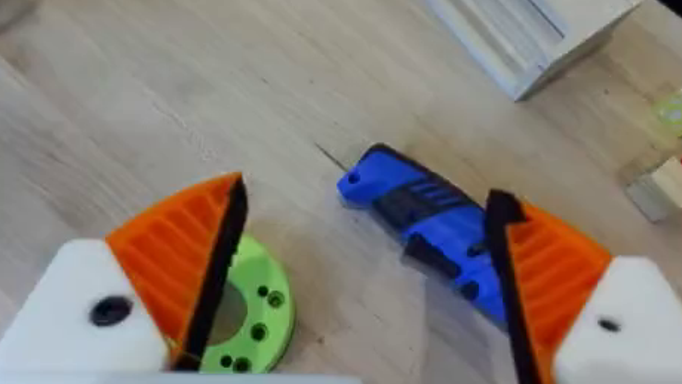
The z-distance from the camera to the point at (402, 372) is 320 millimetres.
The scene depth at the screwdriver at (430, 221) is 314 millimetres.
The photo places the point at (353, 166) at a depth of 359 millimetres.
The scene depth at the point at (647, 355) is 146 millimetres.
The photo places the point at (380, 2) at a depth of 409 millimetres.
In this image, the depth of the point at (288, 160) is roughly 353 millimetres.
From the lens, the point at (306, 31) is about 389 millimetres away.
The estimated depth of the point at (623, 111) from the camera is 414 millimetres.
